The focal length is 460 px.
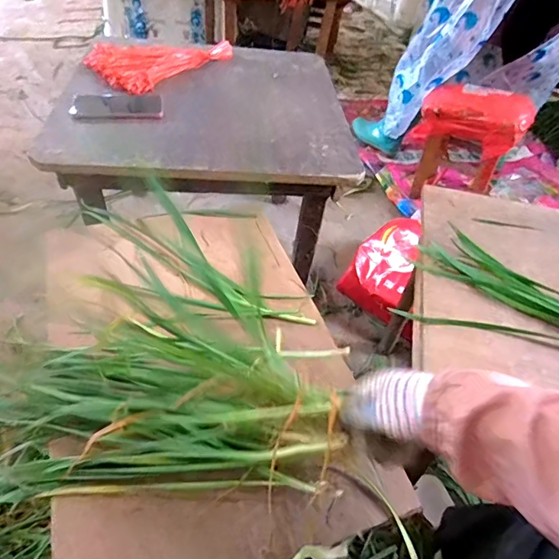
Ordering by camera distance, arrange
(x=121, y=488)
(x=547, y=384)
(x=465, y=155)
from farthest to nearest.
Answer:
(x=465, y=155) > (x=547, y=384) > (x=121, y=488)

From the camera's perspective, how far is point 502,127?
124.4 cm

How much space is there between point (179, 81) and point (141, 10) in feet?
4.844

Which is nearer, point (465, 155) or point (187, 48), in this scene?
point (187, 48)

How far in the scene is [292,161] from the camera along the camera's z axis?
0.819 metres

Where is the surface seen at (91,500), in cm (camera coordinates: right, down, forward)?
(-17.9, 21.0, 44.0)

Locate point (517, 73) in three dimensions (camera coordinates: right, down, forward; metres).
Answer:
(0.708, -0.613, 1.380)

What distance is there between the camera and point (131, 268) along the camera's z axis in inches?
26.69

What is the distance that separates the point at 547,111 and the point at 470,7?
0.917 m

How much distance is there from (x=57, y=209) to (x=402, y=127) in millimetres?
1029

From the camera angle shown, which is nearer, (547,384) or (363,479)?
(363,479)

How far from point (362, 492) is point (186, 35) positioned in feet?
7.552

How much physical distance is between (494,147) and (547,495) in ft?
3.897

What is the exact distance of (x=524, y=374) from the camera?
545mm

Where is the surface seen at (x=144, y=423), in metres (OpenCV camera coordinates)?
(-0.136, 0.145, 0.467)

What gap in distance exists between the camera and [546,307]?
60.7cm

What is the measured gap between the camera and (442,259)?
0.672m

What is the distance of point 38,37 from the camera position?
221.4cm

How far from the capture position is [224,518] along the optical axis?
43.9 centimetres

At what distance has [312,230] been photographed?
0.959 meters

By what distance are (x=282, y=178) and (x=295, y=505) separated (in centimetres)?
51.5

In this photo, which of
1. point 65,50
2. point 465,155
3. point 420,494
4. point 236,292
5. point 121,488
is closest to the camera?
point 121,488

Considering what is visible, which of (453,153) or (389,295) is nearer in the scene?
(389,295)
